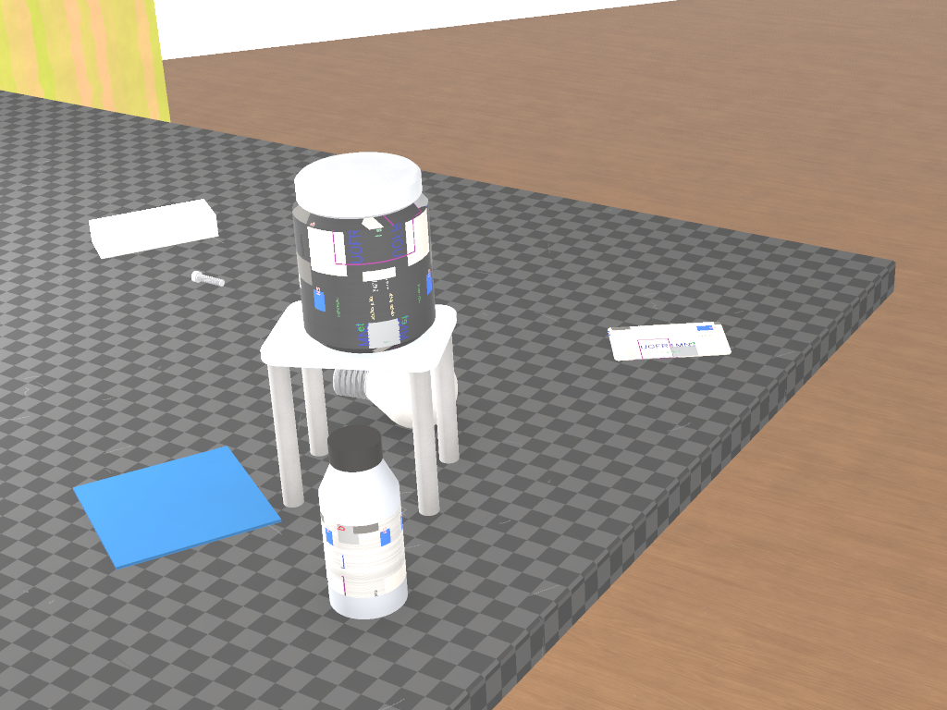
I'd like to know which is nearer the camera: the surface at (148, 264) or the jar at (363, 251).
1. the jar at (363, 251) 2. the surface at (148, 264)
1.
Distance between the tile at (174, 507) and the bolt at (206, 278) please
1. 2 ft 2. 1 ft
2.
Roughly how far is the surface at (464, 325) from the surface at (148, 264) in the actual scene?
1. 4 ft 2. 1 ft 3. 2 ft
2.
